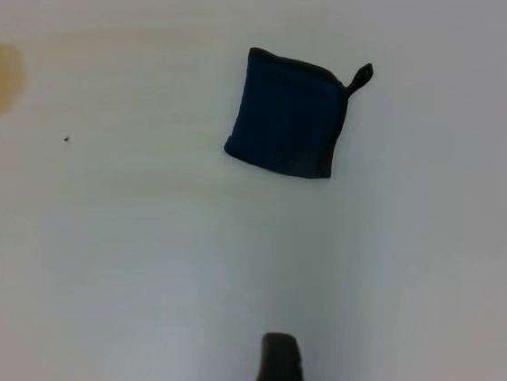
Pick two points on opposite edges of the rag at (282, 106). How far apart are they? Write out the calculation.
Actual span ≈ 10.5 cm
Endpoints: (242, 96), (343, 123)
Span in the image = √((343 − 242)² + (123 − 96)²) = 105 px
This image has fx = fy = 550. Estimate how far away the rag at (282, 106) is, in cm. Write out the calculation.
Distance = focal length × actual span / span in the image = 550 × 10.5 / 105 = 55.0 cm
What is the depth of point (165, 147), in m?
0.541
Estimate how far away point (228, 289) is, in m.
0.505
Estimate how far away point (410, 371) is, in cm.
49.2
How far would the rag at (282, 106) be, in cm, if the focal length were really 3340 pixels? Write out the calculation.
Distance = focal length × actual span / span in the image = 3340 × 10.5 / 105 = 334.0 cm
